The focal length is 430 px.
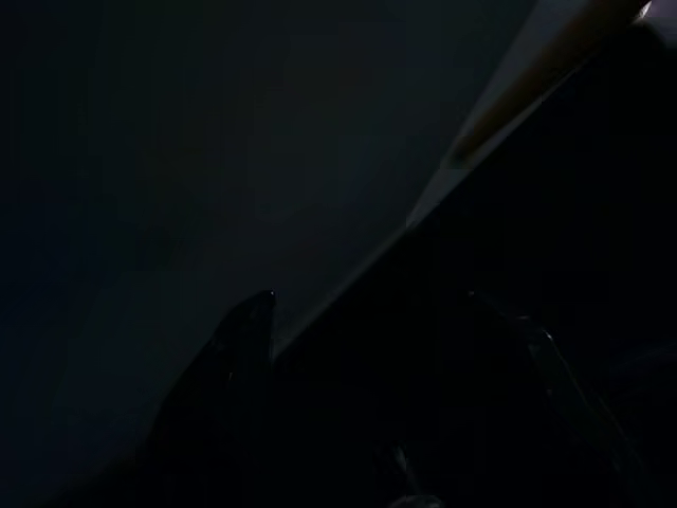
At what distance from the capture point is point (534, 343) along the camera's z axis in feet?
0.263

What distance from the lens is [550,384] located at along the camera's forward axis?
0.236ft

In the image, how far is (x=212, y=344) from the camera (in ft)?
0.275

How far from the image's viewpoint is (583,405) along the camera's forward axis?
0.223 ft

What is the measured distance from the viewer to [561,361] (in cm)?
7.7

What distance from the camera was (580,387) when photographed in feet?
0.234
